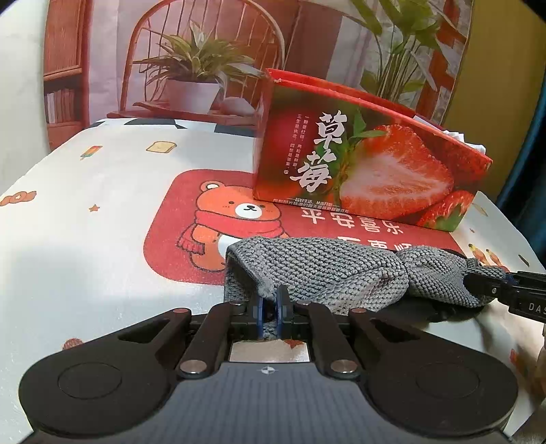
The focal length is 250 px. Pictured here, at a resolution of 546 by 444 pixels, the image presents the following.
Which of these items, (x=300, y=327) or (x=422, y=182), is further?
(x=422, y=182)

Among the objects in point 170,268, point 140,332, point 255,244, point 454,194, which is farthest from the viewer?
point 454,194

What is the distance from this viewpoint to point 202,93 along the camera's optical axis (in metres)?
0.559

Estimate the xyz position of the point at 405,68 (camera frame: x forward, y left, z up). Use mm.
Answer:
(504, -364, 430)

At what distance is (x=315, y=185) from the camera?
0.853 feet

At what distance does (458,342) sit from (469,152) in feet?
0.713

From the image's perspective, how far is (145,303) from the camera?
0.498 ft

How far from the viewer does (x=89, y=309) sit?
13.5cm

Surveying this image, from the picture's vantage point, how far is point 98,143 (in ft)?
1.079

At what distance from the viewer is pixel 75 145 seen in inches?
12.47

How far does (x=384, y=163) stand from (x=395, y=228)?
0.087 meters

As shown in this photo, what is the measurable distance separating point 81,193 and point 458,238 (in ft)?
1.647

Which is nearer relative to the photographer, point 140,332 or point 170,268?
point 140,332

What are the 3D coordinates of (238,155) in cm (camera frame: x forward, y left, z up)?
(35.6, 4.4, 10.7)

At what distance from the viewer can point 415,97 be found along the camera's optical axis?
556mm

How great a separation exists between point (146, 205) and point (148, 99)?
49.3cm

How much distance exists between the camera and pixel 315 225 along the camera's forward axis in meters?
0.258

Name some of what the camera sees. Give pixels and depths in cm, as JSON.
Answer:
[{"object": "grey knitted cloth", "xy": [327, 269], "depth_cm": 15.6}, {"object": "white printed cover", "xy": [85, 222], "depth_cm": 19.4}, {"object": "red bear panel", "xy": [218, 218], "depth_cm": 23.7}]
